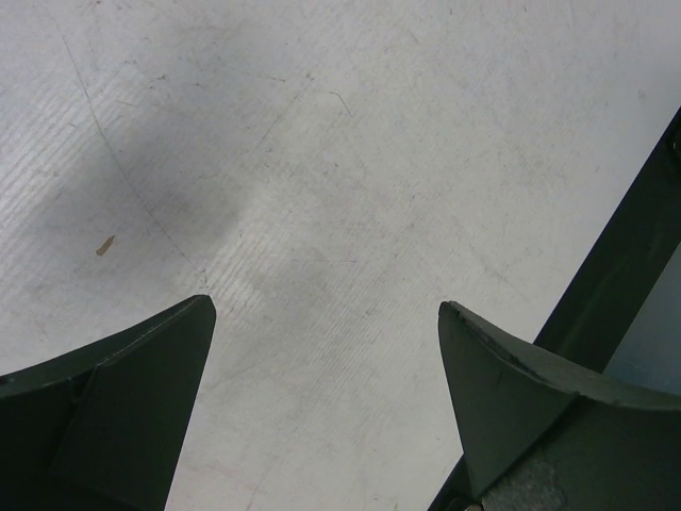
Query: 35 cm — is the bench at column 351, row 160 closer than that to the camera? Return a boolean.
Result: True
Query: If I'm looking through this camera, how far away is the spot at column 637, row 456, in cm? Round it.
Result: Maybe 5 cm.
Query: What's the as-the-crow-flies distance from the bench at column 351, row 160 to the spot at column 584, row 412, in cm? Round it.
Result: Looks like 23 cm.
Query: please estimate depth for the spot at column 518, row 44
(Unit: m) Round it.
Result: The spot at column 518, row 44 sits about 0.31 m away.
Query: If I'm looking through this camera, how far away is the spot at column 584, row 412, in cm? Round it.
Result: That's 6 cm.
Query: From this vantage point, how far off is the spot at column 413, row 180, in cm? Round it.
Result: It's 29 cm away.
